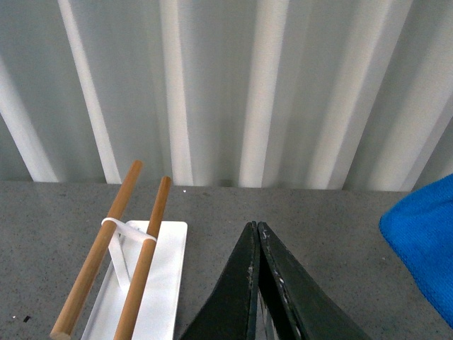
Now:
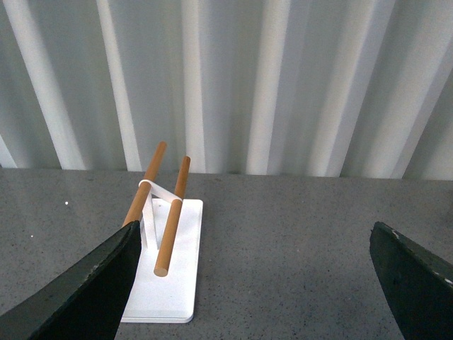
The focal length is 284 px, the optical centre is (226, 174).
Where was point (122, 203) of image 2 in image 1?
[95, 226]
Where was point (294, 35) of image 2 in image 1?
[294, 32]
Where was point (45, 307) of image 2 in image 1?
on the gripper
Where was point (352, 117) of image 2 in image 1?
[360, 125]
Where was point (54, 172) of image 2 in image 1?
[22, 185]
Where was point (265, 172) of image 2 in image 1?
[259, 184]
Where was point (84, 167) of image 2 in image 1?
[56, 179]
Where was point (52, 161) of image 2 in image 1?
[23, 171]
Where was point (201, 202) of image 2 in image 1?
[185, 224]
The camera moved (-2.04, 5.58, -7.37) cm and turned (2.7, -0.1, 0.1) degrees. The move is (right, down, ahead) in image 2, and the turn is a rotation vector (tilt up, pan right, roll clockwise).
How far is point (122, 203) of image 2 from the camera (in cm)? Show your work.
Match in image 1: (95, 226)
Lens distortion: small
Corrected for the turn = (95, 226) rotated by (-2.7, 0.1, -0.1) degrees = (94, 240)
Shift in y = 240 − 203 = 37 px
Pixels from centre = 240 − 174 = 66 px
Depth = (focal length × move down − pixels from centre × move ahead) / shift = (284 × 5.58 − 66 × (-7.37)) / 37 = (1584.72 − (-486.42)) / 37 = 2071.14 / 37 = 56.0 cm
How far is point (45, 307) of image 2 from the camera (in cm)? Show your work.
Match in image 1: it moves with the camera, so can't triangulate
Depth ≈ 6.1 cm
